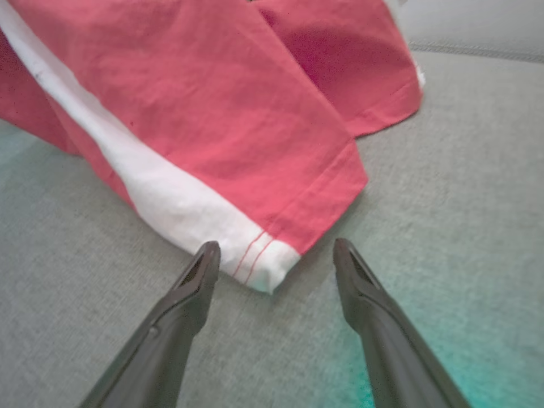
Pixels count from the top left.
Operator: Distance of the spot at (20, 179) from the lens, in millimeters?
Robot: 199
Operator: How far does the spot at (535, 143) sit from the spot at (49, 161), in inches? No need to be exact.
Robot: 12
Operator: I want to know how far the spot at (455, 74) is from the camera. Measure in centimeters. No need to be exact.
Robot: 20
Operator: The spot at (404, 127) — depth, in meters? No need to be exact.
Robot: 0.17
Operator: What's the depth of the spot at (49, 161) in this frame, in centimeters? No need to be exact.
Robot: 21
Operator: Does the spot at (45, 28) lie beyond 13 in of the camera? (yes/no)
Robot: no
